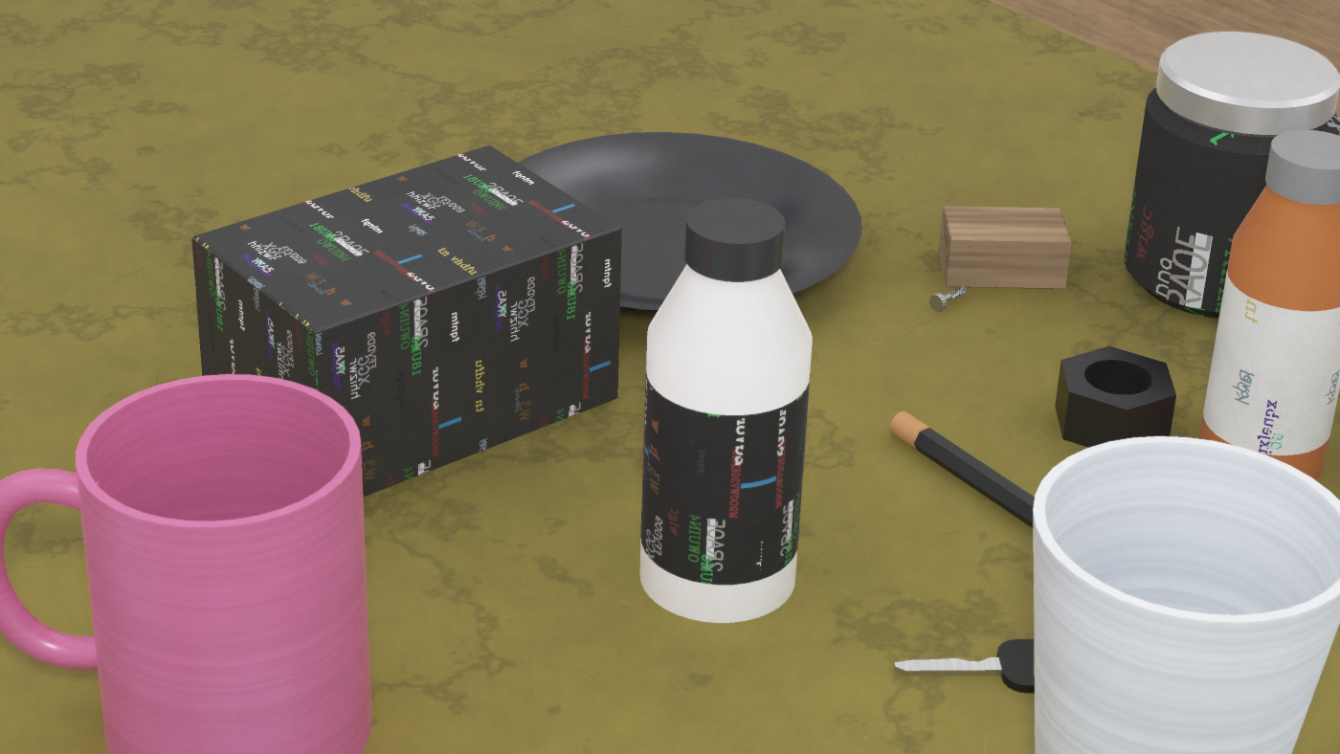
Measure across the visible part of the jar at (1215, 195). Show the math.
Real size ≈ 11.3 cm
Endpoints: (1178, 309), (1269, 36)
Size in the image = √((1269 − 1178)² + (309 − 36)²) = 288 px
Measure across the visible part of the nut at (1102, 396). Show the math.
Real size ≈ 4.2 cm
Endpoints: (1056, 403), (1173, 386)
Size in the image = √((1173 − 1056)² + (403 − 386)²) = 118 px
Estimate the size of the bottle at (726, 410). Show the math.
Real size ≈ 13.8 cm
Endpoints: (718, 622), (735, 198)
Size in the image = √((735 − 718)² + (622 − 198)²) = 424 px
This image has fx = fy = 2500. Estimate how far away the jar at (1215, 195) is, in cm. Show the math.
Distance from the camera = focal length × real size / size in the image = 2500 × 11.3 / 288 = 98.1 cm
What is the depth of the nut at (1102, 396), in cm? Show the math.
Distance from the camera = focal length × real size / size in the image = 2500 × 4.2 / 118 = 89.0 cm
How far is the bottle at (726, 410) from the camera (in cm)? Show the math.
Distance from the camera = focal length × real size / size in the image = 2500 × 13.8 / 424 = 81.4 cm
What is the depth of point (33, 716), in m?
0.751
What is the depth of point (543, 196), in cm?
89.7
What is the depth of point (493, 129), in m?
1.107
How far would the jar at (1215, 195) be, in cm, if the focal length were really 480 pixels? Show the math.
Distance from the camera = focal length × real size / size in the image = 480 × 11.3 / 288 = 18.8 cm
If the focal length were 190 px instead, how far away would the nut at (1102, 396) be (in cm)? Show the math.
Distance from the camera = focal length × real size / size in the image = 190 × 4.2 / 118 = 6.8 cm
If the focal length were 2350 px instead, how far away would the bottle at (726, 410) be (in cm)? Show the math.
Distance from the camera = focal length × real size / size in the image = 2350 × 13.8 / 424 = 76.5 cm
